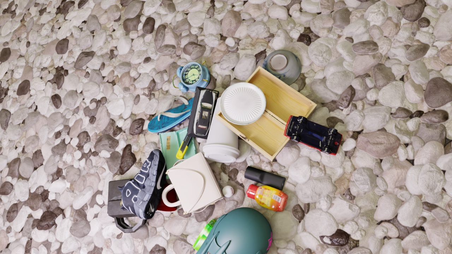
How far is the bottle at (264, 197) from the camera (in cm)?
108.2
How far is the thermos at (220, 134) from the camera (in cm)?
116.5
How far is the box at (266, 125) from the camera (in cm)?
110.7
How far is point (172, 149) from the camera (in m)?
1.216
